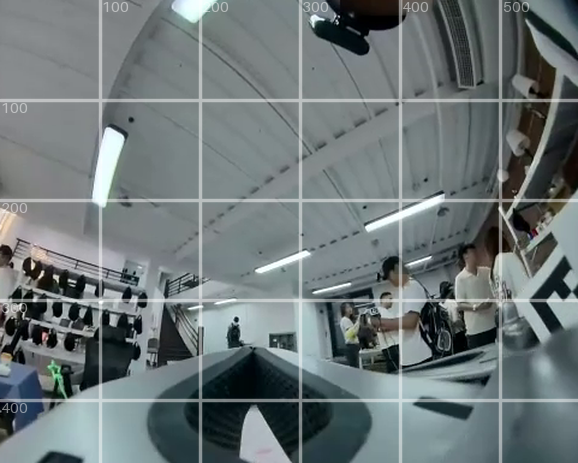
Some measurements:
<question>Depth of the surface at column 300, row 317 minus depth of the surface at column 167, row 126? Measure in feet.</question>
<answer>11.8 feet</answer>
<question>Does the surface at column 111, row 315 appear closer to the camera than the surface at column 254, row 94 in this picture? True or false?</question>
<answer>False</answer>
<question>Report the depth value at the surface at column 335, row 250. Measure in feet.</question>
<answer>13.5 feet</answer>
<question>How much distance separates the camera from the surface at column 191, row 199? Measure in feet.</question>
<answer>7.8 feet</answer>
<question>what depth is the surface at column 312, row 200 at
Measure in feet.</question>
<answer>9.1 feet</answer>
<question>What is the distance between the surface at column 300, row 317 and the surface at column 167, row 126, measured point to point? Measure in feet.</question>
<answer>17.6 feet</answer>
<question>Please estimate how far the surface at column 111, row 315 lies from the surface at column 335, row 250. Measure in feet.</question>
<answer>14.8 feet</answer>
